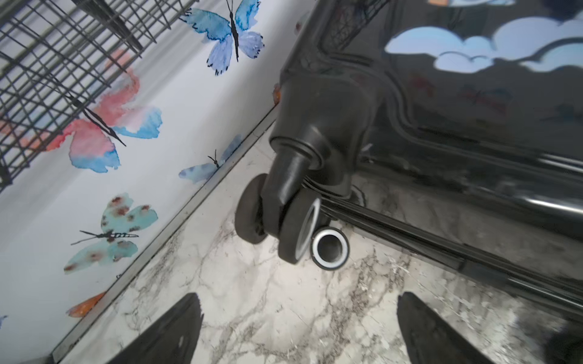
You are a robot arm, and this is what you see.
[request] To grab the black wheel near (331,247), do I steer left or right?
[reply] Right.
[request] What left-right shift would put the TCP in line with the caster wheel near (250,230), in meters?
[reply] 0.033 m left.
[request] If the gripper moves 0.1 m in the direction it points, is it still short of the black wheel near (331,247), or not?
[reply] Yes.
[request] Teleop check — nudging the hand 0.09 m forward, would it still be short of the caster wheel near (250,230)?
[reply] No.
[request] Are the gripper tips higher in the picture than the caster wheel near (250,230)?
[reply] No.
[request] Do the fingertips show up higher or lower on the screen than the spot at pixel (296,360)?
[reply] Higher.
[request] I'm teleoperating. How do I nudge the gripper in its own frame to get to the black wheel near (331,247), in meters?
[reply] 0.055 m right, then 0.123 m down, then 0.167 m forward.
